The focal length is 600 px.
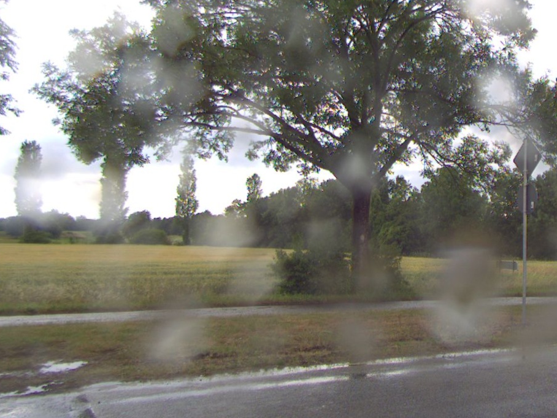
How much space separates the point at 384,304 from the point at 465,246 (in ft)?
206

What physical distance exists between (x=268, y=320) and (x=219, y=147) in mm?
13679

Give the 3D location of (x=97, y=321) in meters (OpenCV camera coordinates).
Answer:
(-2.71, 1.67, 9.83)

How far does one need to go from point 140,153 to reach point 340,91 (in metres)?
5.74

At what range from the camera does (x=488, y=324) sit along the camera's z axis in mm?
9426

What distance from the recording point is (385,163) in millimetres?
17291

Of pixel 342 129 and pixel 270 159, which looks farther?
pixel 270 159

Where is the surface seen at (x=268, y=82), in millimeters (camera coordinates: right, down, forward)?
(-189, -2982, 15127)

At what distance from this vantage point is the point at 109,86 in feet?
52.8

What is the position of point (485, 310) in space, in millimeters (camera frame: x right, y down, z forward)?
(4153, 1974, 11640)

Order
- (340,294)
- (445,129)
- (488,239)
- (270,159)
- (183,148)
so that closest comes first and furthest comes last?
(340,294) < (445,129) < (183,148) < (270,159) < (488,239)

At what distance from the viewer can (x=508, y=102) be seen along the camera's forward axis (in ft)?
54.9

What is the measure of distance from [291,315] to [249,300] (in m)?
3.27

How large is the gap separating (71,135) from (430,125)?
9.96m

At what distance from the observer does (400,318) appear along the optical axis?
34.6ft

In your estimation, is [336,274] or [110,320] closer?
[110,320]

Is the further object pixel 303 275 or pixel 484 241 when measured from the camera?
pixel 484 241

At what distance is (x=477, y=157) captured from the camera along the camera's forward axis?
21057mm

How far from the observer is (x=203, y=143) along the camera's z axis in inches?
857

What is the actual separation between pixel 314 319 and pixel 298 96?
6483 millimetres

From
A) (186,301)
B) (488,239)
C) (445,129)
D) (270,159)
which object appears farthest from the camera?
(488,239)

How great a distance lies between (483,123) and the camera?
19320 millimetres

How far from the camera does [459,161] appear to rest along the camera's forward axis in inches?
838
